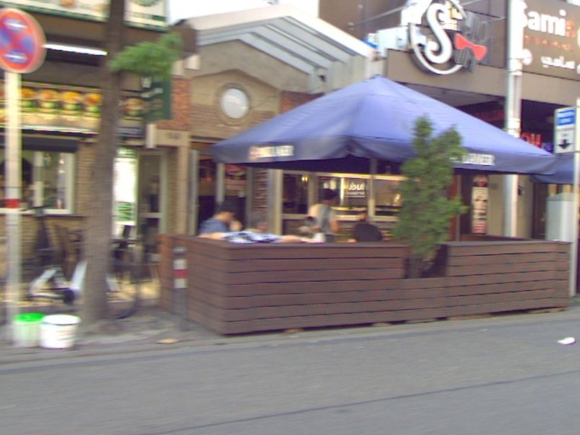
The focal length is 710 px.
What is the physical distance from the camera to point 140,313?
900 cm

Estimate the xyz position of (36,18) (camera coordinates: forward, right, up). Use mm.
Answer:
(7090, -2520, 1901)

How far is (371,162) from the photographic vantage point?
14142 millimetres

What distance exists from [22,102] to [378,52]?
6.00m

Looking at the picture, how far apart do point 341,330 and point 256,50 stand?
7.19 metres

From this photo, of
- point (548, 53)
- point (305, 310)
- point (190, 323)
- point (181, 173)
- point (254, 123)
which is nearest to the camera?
point (190, 323)

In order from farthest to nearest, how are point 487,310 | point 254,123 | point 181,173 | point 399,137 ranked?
point 181,173 → point 254,123 → point 487,310 → point 399,137

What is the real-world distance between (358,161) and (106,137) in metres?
6.64

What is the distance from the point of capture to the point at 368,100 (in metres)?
9.97

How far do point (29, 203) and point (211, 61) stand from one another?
4.17 metres

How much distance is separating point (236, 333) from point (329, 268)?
141 cm

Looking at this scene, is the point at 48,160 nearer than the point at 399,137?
No

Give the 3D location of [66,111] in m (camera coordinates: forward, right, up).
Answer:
(11.82, -3.69, 1.69)

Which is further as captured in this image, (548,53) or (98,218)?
(548,53)

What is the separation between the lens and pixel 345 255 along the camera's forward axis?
28.5ft

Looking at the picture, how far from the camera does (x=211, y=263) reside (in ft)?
27.5

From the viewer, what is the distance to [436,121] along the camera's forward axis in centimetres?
1017

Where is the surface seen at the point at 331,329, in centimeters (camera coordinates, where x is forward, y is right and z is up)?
(819, 48, -124)

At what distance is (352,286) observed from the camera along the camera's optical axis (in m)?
8.77

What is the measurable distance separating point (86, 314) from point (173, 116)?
18.1ft

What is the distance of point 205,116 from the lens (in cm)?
1339

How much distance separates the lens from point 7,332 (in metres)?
7.05
